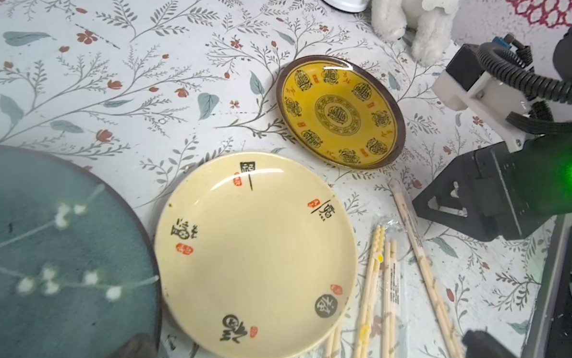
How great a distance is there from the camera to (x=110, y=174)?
25.9 centimetres

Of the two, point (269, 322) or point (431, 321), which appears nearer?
point (269, 322)

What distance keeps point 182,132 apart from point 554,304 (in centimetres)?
39.0

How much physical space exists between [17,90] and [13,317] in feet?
0.560

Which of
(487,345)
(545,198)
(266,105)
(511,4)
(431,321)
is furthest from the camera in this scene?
(511,4)

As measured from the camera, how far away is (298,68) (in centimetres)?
35.8

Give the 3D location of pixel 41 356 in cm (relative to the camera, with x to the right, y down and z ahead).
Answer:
(-12.9, 8.9, 19.1)

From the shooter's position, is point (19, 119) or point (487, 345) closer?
point (487, 345)

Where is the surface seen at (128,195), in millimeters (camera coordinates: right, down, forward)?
(-115, 11, 254)

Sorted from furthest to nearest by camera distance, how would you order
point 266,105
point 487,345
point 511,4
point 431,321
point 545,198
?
point 511,4, point 266,105, point 431,321, point 545,198, point 487,345

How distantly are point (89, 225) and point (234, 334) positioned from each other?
0.369 feet

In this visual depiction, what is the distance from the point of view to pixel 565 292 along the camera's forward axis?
301 mm

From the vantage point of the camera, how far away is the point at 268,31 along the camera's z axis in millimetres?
396

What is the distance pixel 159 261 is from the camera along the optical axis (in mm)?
218

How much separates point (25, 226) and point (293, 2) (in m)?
0.382

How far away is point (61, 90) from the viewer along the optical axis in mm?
287

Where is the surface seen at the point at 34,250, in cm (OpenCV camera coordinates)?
(-14.9, 3.9, 21.3)

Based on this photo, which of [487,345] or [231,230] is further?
[231,230]

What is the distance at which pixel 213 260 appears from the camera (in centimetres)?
24.1

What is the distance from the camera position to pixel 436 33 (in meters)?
0.427

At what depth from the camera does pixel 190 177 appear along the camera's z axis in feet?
0.829

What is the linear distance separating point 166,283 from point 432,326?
205 millimetres

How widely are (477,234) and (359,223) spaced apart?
102 millimetres
